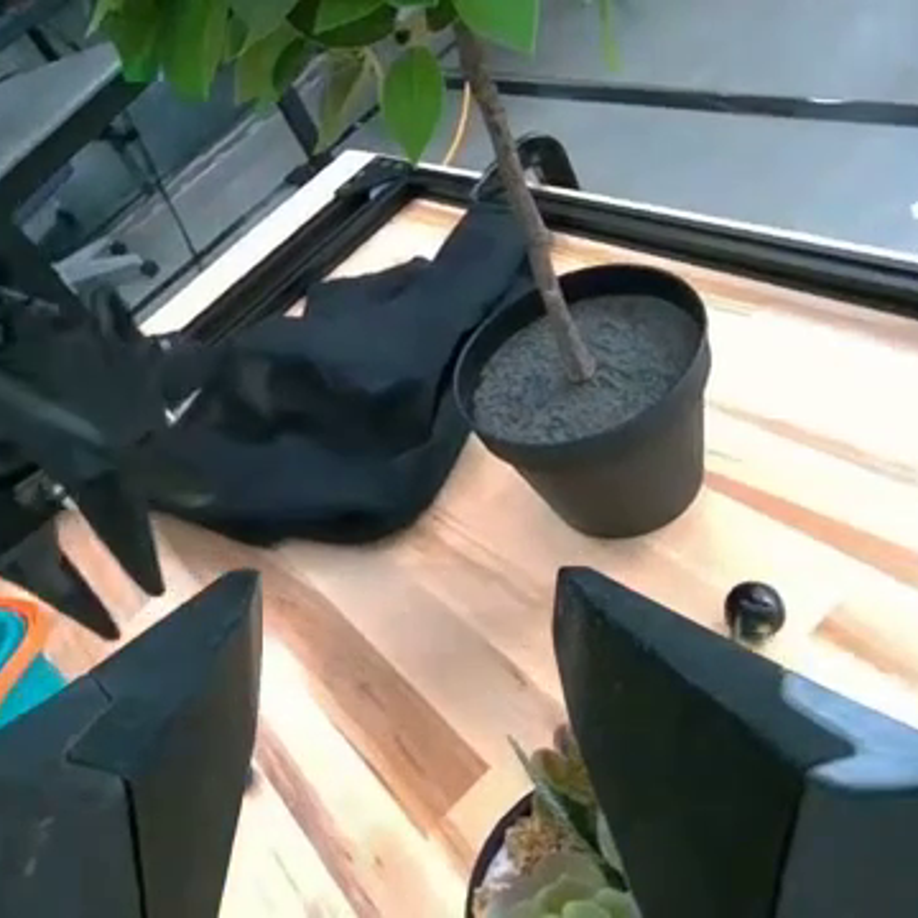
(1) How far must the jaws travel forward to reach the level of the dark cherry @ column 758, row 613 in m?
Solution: approximately 0.217 metres
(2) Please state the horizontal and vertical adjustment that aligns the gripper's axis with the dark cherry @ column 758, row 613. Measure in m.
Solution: 0.172 metres right and 0.133 metres down
